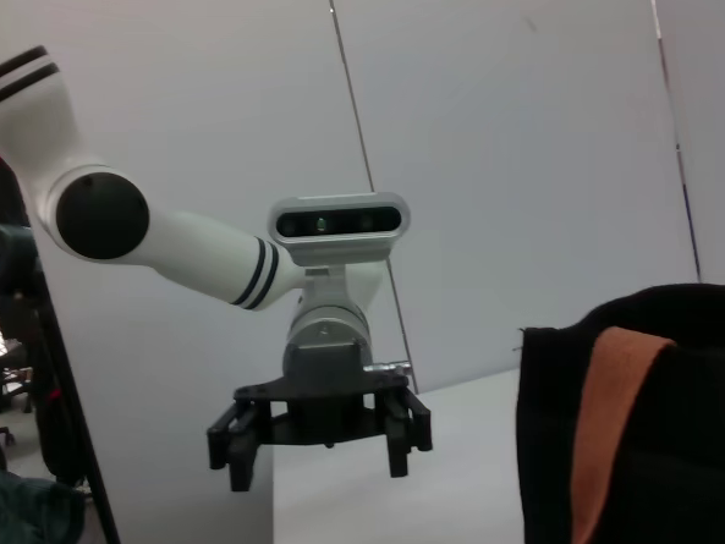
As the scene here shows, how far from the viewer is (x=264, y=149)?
868 millimetres

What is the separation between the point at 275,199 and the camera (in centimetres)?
87.6

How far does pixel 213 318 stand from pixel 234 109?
9.66 inches

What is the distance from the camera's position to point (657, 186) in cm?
92.7

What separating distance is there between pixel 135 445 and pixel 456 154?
517mm

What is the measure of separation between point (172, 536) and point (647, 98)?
0.785 meters

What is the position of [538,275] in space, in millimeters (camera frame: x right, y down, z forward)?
(220, 5, 923)

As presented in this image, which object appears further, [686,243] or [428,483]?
[686,243]

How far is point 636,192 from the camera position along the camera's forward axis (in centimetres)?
92.5

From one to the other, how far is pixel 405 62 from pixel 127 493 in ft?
1.995

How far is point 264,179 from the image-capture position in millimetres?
872

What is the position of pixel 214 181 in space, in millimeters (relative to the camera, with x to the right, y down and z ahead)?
(-172, -105, 865)

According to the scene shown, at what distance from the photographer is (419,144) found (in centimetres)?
88.8

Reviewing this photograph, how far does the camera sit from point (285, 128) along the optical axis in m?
0.868

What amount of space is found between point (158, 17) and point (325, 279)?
0.457 meters

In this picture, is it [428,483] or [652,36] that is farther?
[652,36]

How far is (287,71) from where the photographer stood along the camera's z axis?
86.1 cm

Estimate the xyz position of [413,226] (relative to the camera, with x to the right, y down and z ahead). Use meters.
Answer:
(0.063, -0.055, 0.898)

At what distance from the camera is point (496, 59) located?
0.888 m

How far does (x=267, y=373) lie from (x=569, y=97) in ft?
1.630

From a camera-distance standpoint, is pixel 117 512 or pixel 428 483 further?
pixel 117 512
